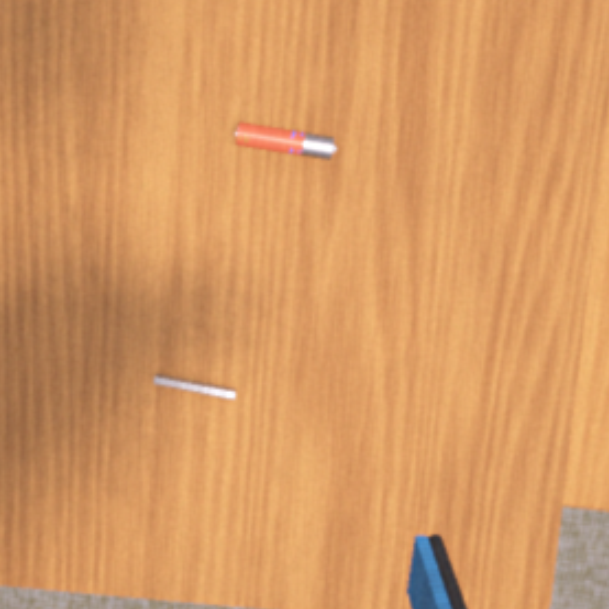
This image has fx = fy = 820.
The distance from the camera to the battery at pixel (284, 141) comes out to 376 mm.
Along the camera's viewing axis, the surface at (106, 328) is 391 mm out.
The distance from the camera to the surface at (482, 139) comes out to 389 mm.
